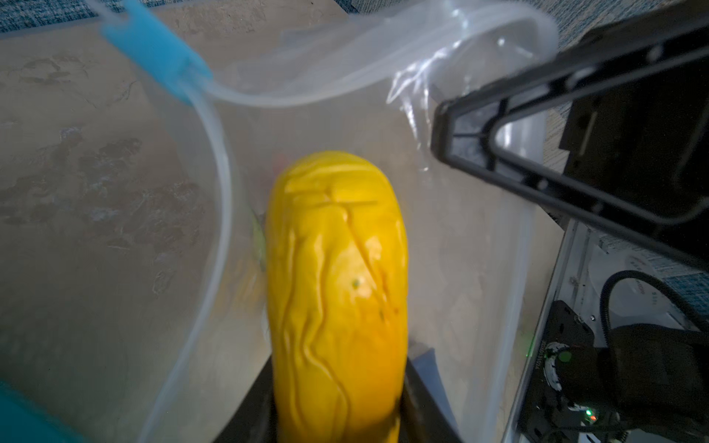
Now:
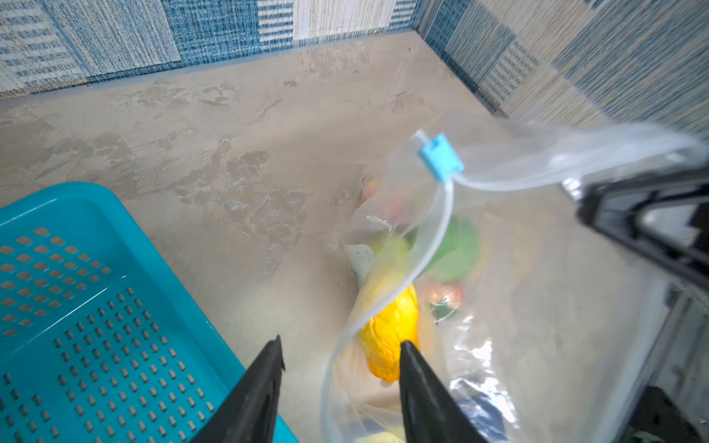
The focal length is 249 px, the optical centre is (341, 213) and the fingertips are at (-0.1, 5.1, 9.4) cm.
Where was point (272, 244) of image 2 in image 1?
[160, 254]
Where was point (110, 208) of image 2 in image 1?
out of view
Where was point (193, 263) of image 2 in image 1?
[38, 304]
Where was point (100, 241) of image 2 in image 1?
out of view
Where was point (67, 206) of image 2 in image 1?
out of view
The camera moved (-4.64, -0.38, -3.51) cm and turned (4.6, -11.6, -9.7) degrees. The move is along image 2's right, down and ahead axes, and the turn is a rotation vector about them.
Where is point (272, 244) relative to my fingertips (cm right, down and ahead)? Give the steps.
In image 1: (160, 254)
Lens distortion: small
Without the rotation = (160, 254) rotated by (-4.6, 11.6, 9.7) degrees = (221, 245)
Parallax in x = 221 - 272 = -51 px
Pixels from centre = 221 - 341 = -120 px
Depth = (focal length * move right - pixels from centre * move ahead) / parallax = (249 * (-4.64) - (-120) * (-3.51)) / (-51) = (-1155.36 - 421.2) / (-51) = -1576.56 / (-51) = 30.9 cm
Right of the camera: about -8.5 cm
Down from the camera: about 3.6 cm
From the fingertips = (right, down, depth) - fingertips = (-8.5, 3.6, 30.9) - (-0.1, 5.1, 9.4) = (-8.4, -1.5, 21.5) cm
Would closing now pinch that exact spot? no
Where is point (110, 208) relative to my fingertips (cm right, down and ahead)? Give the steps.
In image 1: out of view, so can't triangulate
Estimated depth: about 19.0 cm
Right of the camera = (x - centre x) * depth / focal length = (110 - 341) * 19.0 / 249 = -17.6 cm
Down from the camera = (y - centre y) * depth / focal length = (208 - 213) * 19.0 / 249 = -0.4 cm
From the fingertips = (right, down, depth) - fingertips = (-17.6, -0.4, 19.0) - (-0.1, 5.1, 9.4) = (-17.5, -5.5, 9.6) cm
Would closing now pinch that exact spot? no
